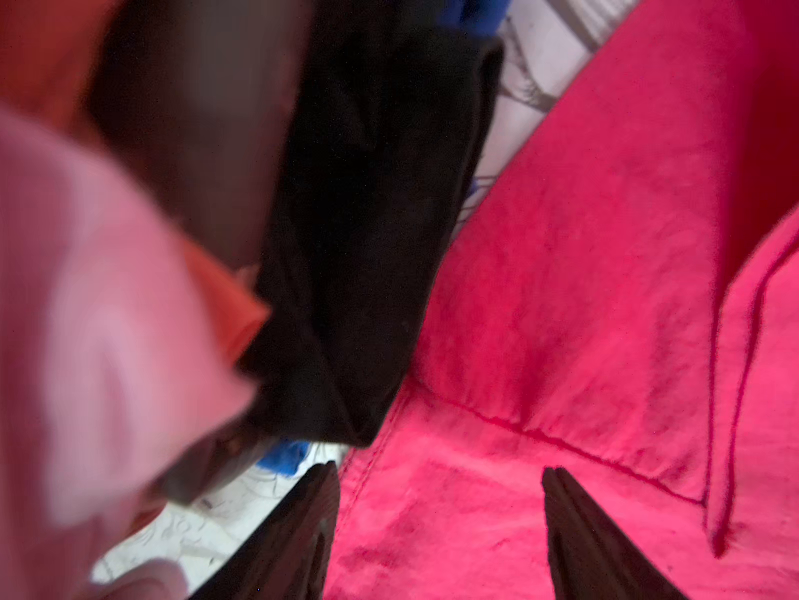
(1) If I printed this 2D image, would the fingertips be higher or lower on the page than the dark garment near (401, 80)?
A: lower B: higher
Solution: A
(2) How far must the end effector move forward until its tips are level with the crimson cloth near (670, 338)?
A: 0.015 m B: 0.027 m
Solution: B
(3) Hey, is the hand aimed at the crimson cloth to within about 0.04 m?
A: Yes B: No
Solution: B
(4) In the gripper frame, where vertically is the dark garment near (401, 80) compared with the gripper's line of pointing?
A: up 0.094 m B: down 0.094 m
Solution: A
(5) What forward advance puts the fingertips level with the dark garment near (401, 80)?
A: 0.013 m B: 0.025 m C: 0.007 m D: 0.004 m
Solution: B
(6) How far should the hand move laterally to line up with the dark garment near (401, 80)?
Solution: Left 0.009 m
